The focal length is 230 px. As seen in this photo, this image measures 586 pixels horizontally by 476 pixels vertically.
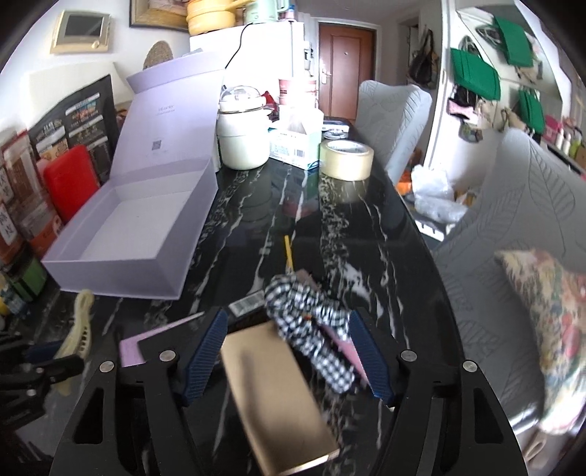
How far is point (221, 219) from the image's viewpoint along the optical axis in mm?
301

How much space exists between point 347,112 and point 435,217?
9.157 feet

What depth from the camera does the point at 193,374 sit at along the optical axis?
64mm

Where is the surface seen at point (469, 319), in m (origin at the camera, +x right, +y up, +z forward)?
(0.297, -0.114, 0.268)

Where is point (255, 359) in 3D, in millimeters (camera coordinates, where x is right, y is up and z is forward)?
(-21, -69, 130)

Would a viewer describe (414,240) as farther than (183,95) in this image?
No

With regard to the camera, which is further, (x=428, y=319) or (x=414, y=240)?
(x=414, y=240)

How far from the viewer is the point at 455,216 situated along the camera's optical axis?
1302 millimetres

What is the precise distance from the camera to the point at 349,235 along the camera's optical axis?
0.896 feet

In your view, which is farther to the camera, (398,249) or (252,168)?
(252,168)

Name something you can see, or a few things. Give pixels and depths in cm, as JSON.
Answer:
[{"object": "tissue carton", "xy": [293, 145], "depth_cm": 39.8}, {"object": "yellow stick", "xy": [289, 253], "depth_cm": 25.1}, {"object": "gold box", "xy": [271, 395], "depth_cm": 11.2}, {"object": "tape roll", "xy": [346, 159], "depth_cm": 36.0}, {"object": "white pot", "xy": [244, 136], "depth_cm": 36.1}]

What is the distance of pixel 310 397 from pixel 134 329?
17.9 centimetres

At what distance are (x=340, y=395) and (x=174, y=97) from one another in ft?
1.72

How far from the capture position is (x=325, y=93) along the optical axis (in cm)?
304.5

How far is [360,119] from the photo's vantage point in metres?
0.69

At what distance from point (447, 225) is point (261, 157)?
1522 mm

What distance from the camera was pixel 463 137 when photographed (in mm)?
1269

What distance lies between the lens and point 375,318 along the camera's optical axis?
0.623 feet
